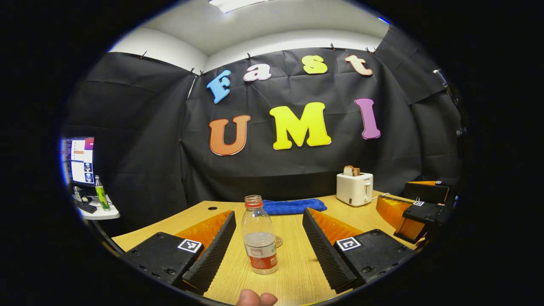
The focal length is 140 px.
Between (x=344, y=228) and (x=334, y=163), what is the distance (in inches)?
27.88

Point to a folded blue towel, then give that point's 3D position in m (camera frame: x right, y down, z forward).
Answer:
(293, 206), at (0.098, 0.245, 0.545)

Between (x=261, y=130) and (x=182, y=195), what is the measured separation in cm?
73.8

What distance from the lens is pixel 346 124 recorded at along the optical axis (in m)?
0.734

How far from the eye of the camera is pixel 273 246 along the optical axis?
17.5 centimetres

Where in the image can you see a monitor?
(78, 159)

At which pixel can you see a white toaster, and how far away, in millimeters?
(354, 188), 479 millimeters

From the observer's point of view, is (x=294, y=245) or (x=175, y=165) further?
(x=175, y=165)

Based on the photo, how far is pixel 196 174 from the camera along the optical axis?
819 millimetres

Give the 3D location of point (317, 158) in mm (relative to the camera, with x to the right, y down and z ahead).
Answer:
(269, 13, 752)

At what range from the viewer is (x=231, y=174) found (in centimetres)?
78.4

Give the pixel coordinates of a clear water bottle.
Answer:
(259, 236)

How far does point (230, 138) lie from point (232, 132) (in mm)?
45

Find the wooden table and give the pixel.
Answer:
(293,272)

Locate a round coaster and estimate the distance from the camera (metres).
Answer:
(279,241), 0.311 metres

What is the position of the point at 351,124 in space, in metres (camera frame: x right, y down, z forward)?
(0.504, -0.228, 0.722)

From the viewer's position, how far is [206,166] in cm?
80.1

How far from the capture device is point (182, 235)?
77 millimetres

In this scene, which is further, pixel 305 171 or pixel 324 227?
pixel 305 171

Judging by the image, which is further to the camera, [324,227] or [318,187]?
[318,187]

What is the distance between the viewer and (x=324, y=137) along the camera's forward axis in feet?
2.489

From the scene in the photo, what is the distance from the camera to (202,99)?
0.913 m

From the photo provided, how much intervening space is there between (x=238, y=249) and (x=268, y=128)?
710 mm
